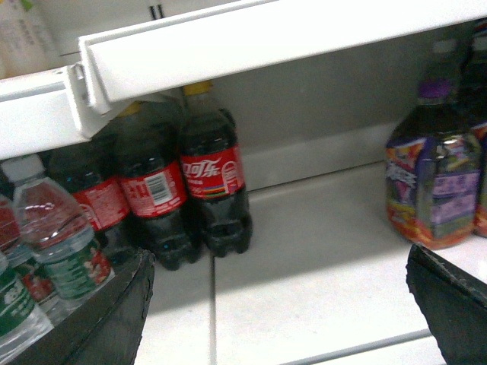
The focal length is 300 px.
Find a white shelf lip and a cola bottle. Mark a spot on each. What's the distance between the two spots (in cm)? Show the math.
White shelf lip: at (171, 52), depth ≈ 15.4 cm
Cola bottle: at (208, 144), depth ≈ 36.6 cm
Offset in the image plane ≈ 1.7 cm
Depth offset = 36.6 - 15.4 = 21.2 cm
Total distance = √(offset in the image plane² + depth offset²) = √(1.7² + 21.2²) = 21.3 cm
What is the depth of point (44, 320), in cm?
32.3
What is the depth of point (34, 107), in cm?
15.7
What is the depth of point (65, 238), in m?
0.32
